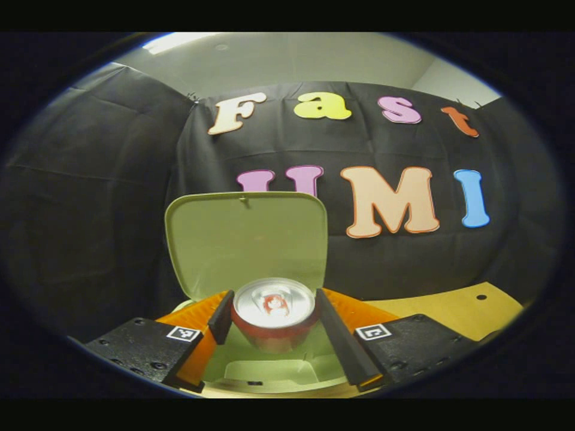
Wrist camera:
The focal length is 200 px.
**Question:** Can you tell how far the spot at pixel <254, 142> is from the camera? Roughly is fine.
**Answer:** 68 cm from the camera.

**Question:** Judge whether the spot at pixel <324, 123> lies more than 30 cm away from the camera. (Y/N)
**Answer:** Y

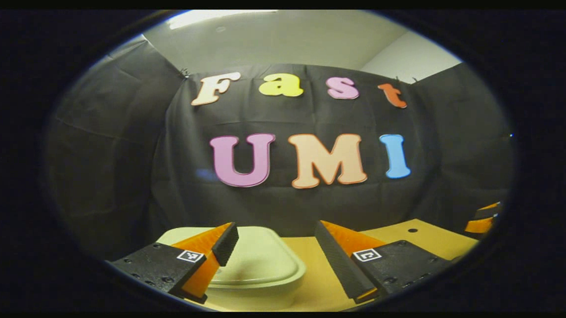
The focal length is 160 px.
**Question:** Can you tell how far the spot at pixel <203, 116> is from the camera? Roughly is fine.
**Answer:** 73 cm from the camera.

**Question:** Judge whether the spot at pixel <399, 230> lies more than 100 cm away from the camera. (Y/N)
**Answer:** N

